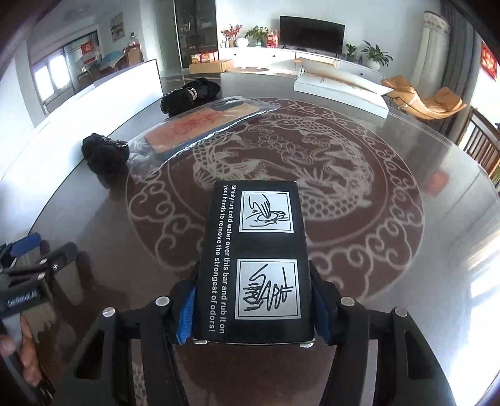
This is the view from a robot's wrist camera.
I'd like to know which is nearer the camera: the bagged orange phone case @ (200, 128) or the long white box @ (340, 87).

bagged orange phone case

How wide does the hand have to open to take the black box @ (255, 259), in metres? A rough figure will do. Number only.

0.05

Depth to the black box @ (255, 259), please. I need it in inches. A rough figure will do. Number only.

4

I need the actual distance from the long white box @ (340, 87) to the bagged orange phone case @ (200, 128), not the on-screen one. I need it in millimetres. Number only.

308

